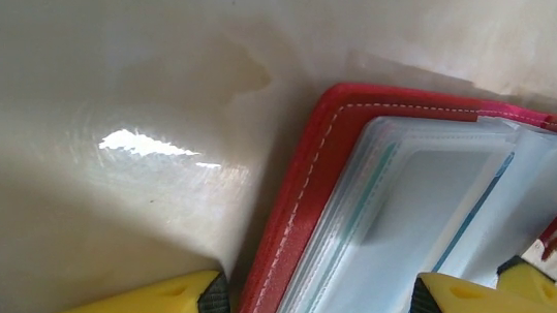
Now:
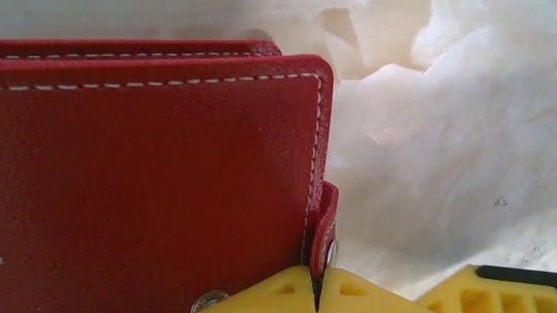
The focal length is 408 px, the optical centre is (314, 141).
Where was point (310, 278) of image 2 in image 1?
on the gripper
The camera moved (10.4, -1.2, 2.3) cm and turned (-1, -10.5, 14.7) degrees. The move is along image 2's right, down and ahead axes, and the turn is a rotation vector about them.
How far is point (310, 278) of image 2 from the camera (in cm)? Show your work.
In image 1: it moves with the camera, so can't triangulate
Depth ≈ 8.4 cm
